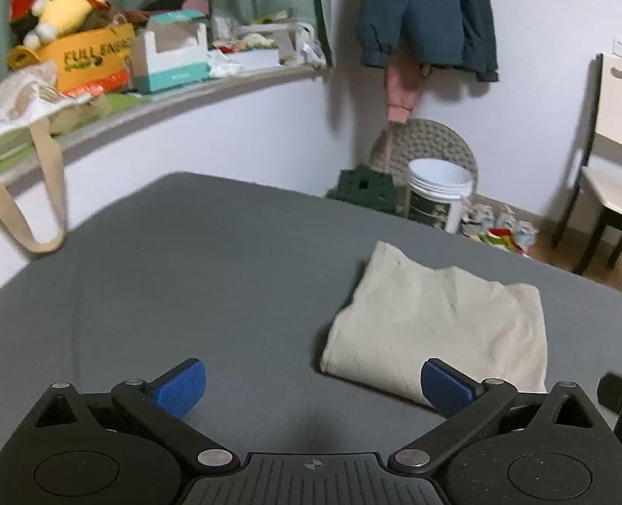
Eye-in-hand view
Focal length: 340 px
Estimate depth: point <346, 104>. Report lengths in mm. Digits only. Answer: 1324
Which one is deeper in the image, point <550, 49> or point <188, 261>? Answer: point <550, 49>
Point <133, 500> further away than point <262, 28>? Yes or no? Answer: No
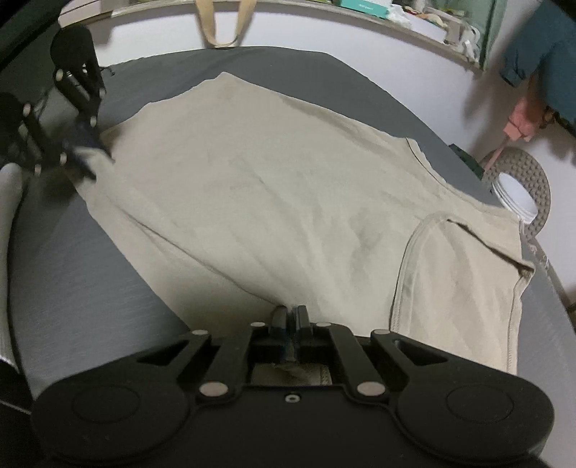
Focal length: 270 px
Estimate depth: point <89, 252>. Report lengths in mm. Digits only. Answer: 163
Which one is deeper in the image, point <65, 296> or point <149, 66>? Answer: point <149, 66>
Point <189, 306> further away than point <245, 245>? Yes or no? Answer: No
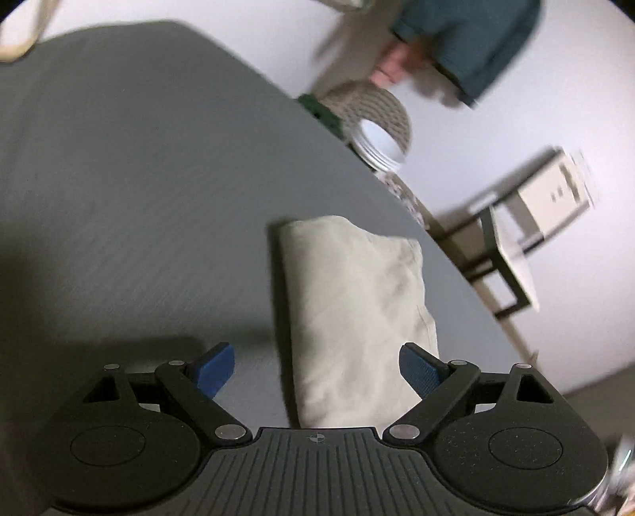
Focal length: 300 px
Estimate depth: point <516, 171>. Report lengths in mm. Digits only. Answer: 1176
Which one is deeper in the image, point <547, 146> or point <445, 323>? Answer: point <547, 146>
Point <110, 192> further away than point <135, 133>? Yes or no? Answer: No
